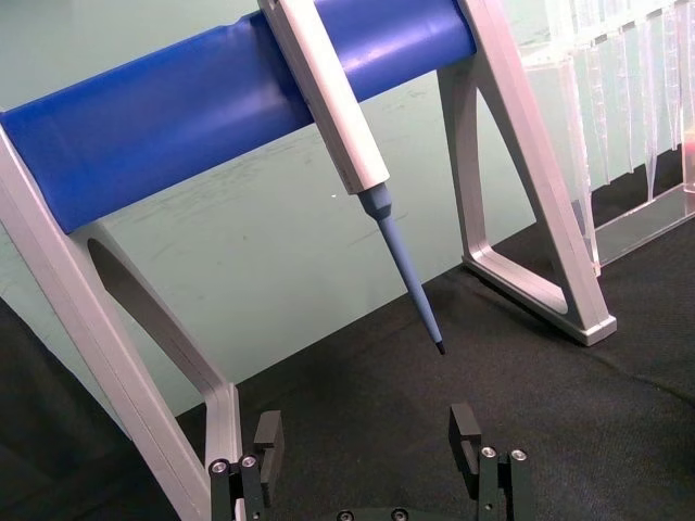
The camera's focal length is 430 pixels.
What's the depth to point (409, 174)? Answer: ~0.756 metres
I wonder if point (78, 360) is further away from the camera than point (112, 37). True or false? Answer: True
Can you tell if point (19, 380) is more than 0.99 metres away from the camera? True or false? Answer: False
How far is point (112, 37) away from point (494, 363)? Answer: ~0.594 metres
which is deeper point (55, 129) or point (495, 338) Answer: Point (495, 338)
Need depth of point (494, 363) from the camera. Answer: ~0.318 metres
